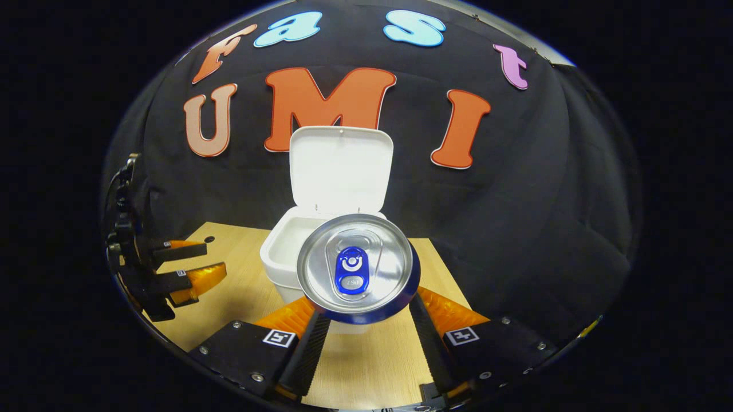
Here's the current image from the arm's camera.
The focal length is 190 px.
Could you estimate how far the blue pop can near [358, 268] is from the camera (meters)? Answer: 0.095 m
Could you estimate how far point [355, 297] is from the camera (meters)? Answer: 0.087 m
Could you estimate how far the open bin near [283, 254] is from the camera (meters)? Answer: 0.270 m
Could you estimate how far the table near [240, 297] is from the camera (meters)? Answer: 0.371 m
